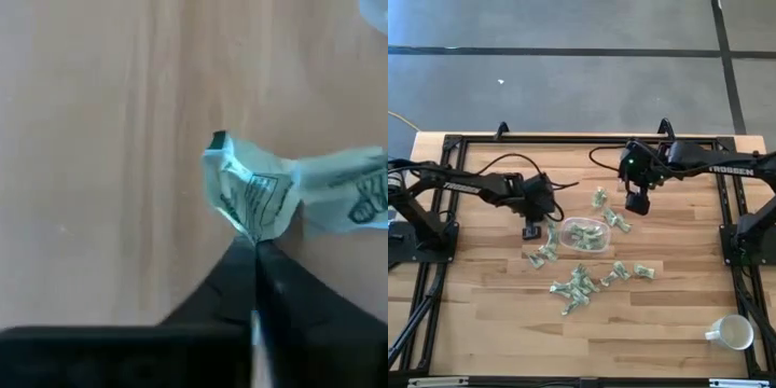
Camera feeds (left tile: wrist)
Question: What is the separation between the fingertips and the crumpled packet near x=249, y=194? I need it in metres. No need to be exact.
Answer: 0.02

